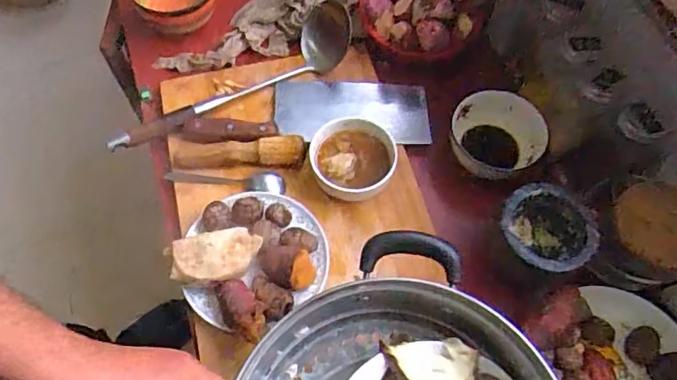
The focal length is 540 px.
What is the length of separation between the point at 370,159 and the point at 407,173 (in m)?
0.080

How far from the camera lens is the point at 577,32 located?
0.678 m

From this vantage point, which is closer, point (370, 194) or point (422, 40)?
point (370, 194)

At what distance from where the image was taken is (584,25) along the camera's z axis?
2.199 ft

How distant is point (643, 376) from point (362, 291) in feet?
1.211

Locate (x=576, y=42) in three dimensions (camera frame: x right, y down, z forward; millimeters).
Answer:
(301, -187, 681)

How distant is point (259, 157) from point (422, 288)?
0.310 metres

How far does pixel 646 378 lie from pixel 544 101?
0.361 m

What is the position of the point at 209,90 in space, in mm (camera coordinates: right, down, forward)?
(-180, -140, 754)

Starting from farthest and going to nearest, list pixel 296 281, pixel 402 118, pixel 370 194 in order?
pixel 402 118
pixel 370 194
pixel 296 281

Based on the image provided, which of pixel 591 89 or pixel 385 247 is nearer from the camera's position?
pixel 385 247

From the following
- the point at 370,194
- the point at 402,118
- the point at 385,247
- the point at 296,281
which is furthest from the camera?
the point at 402,118

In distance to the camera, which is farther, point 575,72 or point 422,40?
point 422,40

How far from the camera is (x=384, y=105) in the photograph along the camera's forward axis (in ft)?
2.495

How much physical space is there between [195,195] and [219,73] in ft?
0.650

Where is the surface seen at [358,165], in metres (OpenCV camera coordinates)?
(0.025, -0.031, 0.671)

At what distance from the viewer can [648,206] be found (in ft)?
1.978

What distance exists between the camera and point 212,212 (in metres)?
0.624

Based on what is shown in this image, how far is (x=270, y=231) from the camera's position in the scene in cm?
63.7

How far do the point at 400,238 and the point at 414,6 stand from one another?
0.391 meters

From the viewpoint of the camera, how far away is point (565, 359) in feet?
1.930

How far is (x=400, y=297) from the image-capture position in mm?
494

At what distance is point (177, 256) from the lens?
56.7 centimetres
